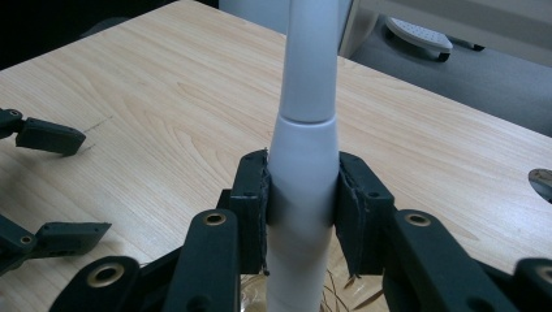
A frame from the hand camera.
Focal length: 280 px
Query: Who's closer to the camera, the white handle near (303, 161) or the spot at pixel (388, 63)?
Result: the white handle near (303, 161)
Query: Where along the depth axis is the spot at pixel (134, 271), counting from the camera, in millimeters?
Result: 57 millimeters
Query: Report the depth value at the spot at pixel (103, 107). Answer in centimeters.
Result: 28.6 centimeters
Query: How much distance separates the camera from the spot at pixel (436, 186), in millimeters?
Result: 257 millimeters
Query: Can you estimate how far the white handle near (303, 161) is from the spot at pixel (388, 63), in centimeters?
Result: 155.5 centimeters
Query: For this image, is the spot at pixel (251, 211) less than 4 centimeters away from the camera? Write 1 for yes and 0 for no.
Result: 0
